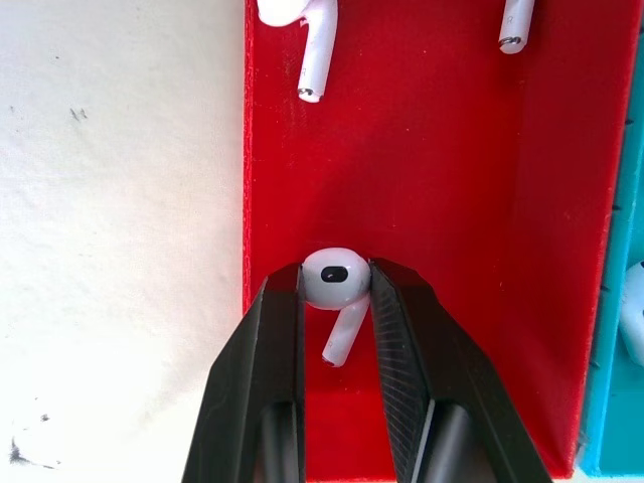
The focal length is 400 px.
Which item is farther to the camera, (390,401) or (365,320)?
(365,320)

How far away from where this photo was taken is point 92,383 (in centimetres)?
11.9

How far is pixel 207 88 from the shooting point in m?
0.11

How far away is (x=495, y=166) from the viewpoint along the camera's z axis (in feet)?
0.36

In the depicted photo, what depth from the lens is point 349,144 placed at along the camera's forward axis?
4.23 inches

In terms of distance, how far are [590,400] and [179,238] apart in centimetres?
11.5

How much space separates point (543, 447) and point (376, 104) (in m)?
0.10

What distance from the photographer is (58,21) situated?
10.4 cm

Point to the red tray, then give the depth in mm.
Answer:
(423, 201), 112 mm

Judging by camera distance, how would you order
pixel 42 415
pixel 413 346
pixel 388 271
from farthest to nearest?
pixel 42 415 → pixel 388 271 → pixel 413 346

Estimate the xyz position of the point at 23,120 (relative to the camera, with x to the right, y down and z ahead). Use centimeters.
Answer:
(-8.0, -3.3, 10.7)

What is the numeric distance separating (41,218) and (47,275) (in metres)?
0.02

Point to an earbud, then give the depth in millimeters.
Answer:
[334, 282], 94 millimeters

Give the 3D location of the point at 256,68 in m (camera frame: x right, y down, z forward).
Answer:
(-0.016, -0.045, 0.104)

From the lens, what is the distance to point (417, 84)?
0.11m

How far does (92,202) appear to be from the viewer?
4.37 inches

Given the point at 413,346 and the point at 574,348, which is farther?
the point at 574,348

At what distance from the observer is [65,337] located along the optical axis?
11.7 centimetres

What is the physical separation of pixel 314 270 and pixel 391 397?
0.109 feet
